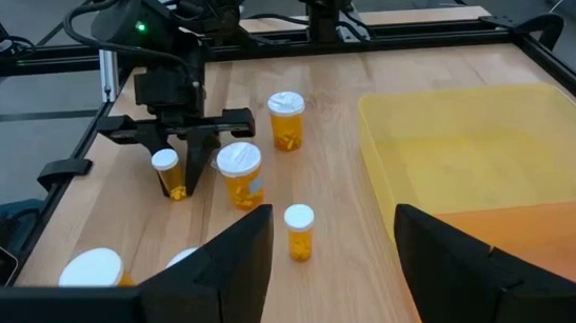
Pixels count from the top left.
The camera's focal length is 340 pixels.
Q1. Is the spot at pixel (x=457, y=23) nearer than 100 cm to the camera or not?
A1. Yep

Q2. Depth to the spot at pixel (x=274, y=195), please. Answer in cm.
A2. About 40.1 cm from the camera.

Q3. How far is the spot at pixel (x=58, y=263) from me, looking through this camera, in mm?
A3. 354 mm.

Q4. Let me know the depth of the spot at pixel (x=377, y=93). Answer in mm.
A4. Its depth is about 537 mm.

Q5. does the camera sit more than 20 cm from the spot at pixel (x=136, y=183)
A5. Yep

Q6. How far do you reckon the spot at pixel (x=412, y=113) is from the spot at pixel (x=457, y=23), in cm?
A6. Estimated: 35.6 cm.

